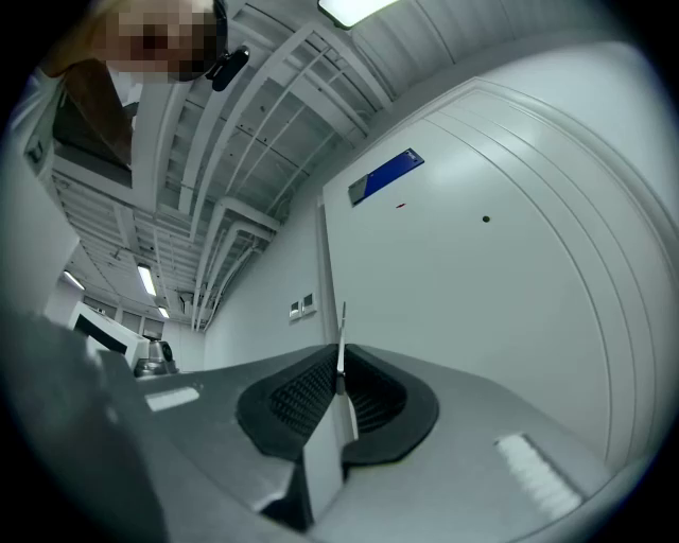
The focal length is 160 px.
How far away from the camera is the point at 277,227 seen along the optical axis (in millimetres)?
1182

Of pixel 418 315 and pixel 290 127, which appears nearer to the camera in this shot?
pixel 418 315

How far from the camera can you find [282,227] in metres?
1.187

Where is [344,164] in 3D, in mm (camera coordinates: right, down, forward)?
(5, -588, 838)

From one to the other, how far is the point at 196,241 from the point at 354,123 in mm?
1921

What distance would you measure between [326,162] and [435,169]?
0.907m

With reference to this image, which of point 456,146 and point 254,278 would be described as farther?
point 254,278

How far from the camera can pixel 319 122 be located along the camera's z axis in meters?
0.869

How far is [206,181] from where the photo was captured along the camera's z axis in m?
0.763

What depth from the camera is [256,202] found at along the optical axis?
1.301 metres

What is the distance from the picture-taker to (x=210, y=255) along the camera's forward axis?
4.399 feet

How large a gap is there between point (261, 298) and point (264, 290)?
0.224 ft

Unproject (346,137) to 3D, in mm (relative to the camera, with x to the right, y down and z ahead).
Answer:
(18, -745, 776)

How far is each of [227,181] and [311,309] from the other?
128.2 centimetres

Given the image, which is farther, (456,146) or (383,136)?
(383,136)

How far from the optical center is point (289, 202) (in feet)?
4.165

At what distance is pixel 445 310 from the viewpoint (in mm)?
280

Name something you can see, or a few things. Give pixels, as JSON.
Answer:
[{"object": "key", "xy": [343, 337]}]
